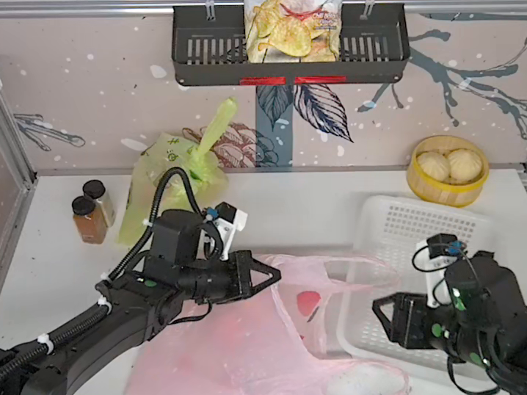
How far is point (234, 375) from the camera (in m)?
0.85
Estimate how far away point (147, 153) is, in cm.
103.4
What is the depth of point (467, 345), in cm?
60.1
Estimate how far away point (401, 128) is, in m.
1.22
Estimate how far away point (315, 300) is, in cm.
94.2
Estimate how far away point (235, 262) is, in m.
0.76
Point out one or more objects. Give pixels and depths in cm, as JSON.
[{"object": "pink plastic bag", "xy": [257, 350], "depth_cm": 87.5}, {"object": "green avocado print plastic bag", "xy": [167, 150], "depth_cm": 98.5}, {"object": "yellow bowl with buns", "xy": [444, 170], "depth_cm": 115.2}, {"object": "brown spice jar", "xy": [90, 222], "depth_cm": 105.8}, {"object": "Chuba cassava chips bag", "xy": [293, 9], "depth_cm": 86.7}]
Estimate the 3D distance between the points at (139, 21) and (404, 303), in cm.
71.9
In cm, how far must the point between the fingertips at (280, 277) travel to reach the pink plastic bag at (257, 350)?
13.3
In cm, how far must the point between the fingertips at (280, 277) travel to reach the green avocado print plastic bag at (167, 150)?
32.8
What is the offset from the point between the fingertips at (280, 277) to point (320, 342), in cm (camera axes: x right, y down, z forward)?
7.3, 12.0, 7.2
